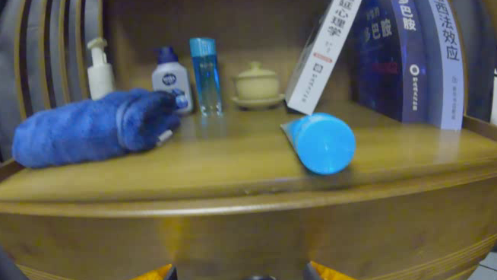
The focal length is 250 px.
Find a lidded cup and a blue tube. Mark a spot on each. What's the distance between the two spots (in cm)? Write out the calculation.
Lidded cup: pixel (256, 83), depth ≈ 33.7 cm
Blue tube: pixel (321, 143), depth ≈ 12.3 cm
Gap in the image plane ≈ 13.7 cm
Depth gap = 33.7 − 12.3 = 21.4 cm
Straight-line distance = √(gap in the image plane² + depth gap²) = √(13.7² + 21.4²) = 25.4 cm
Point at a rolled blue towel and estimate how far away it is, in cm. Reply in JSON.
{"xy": [90, 128], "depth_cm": 18.3}
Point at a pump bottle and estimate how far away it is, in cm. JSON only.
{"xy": [99, 71], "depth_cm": 32.9}
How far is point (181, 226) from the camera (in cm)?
13.2
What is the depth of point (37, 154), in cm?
18.5
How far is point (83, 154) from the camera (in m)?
0.192
